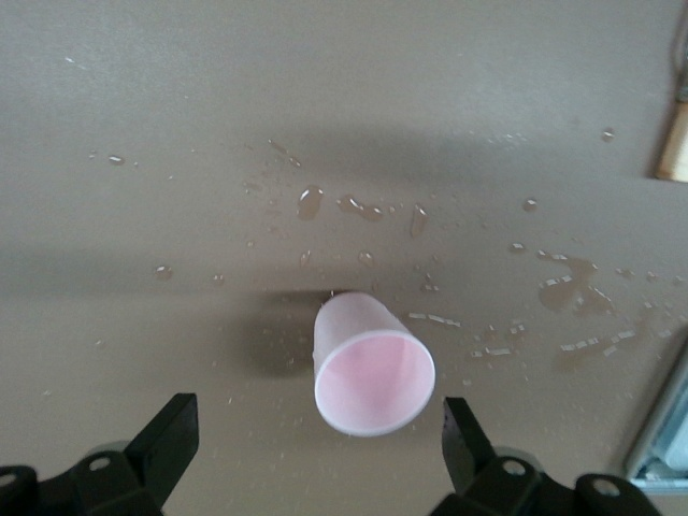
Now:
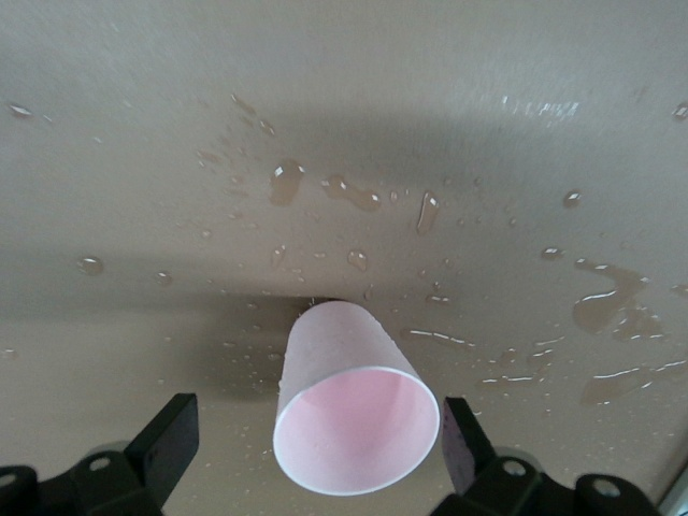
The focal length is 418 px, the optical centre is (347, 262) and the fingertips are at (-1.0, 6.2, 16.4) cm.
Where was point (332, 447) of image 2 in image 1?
[354, 403]
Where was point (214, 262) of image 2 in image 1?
[256, 266]
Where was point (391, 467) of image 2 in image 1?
[400, 411]
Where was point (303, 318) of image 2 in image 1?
[326, 307]
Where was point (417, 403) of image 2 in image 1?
[418, 364]
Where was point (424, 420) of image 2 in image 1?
[423, 375]
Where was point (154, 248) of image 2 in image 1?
[211, 257]
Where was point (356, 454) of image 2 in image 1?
[373, 405]
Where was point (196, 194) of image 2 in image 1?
[242, 214]
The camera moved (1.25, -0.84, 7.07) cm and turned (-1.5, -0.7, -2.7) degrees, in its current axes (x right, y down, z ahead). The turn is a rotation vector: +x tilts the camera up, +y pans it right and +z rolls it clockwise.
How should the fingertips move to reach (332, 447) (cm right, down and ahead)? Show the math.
Match in image 1: (354, 403)
Lens distortion: small
Without the rotation = (354, 403) rotated by (1.5, 0.7, 2.7) degrees = (353, 391)
Shift in y = 391 - 447 = -56 px
Pixels from centre = 391 - 262 = 129 px
Depth = (focal length × move down - pixels from centre × move ahead) / shift = (418 × (-0.84) - 129 × 7.07) / (-56) = (-351.12 - 912.03) / (-56) = -1263.15 / (-56) = 22.6 cm
Right of the camera = (x - centre x) × depth / focal length = (332 - 347) × 22.6 / 418 = -0.8 cm
Down from the camera = (y - centre y) × depth / focal length = (447 - 262) × 22.6 / 418 = 10.0 cm
From the fingertips = (right, down, depth) - fingertips = (-0.8, 10.0, 22.6) - (-1.0, 6.2, 16.4) = (0.2, 3.8, 6.2) cm
Is that point where the fingertips would close? no
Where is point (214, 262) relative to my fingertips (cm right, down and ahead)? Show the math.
Match in image 1: (256, 266)
Lens distortion: small
Without the rotation = (256, 266) rotated by (1.5, 0.7, 2.7) degrees = (261, 251)
Shift in x = 261 - 214 = 47 px
Pixels from centre = 261 - 347 = -86 px
Depth = (focal length × move right - pixels from centre × move ahead) / shift = (418 × 1.25 - (-86) × 7.07) / 47 = (522.5 - (-608.02)) / 47 = 1130.52 / 47 = 24.1 cm
Right of the camera = (x - centre x) × depth / focal length = (214 - 347) × 24.1 / 418 = -7.7 cm
Down from the camera = (y - centre y) × depth / focal length = (262 - 262) × 24.1 / 418 = 0.0 cm
From the fingertips = (right, down, depth) - fingertips = (-7.7, 0.0, 24.1) - (-1.0, 6.2, 16.4) = (-6.7, -6.2, 7.7) cm
Is that point where the fingertips would close? no
